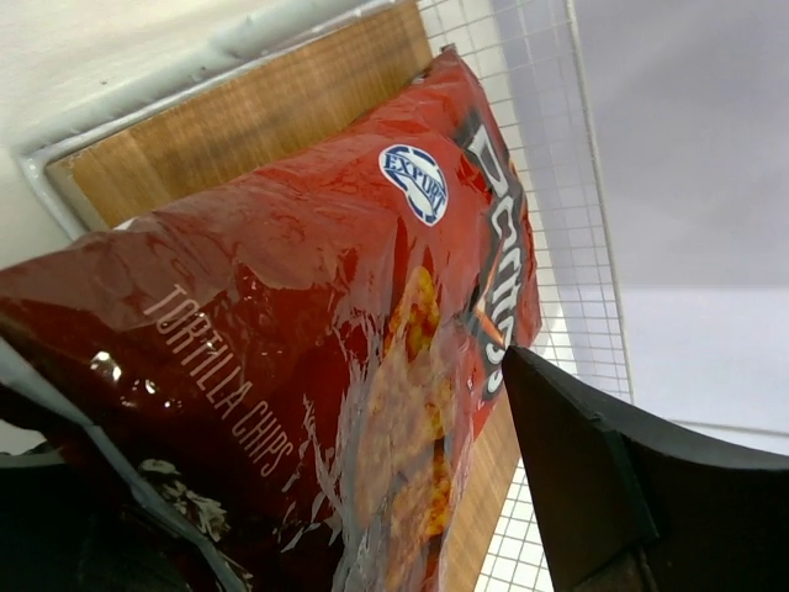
> What distance is the bag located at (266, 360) from the robot's fingertips in cm? A rough figure will do.
About 8cm.
